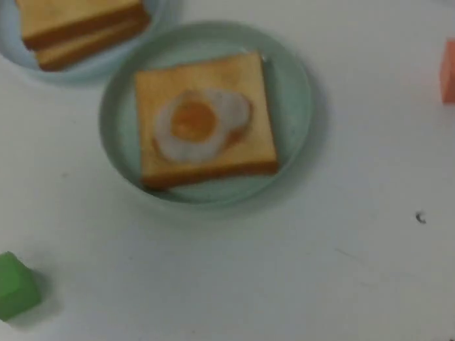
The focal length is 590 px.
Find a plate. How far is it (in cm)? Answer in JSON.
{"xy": [199, 41], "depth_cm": 55.6}
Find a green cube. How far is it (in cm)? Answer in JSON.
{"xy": [5, 283], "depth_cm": 45.6}
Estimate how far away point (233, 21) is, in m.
0.542
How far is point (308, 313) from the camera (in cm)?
44.9
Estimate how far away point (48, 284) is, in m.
0.490
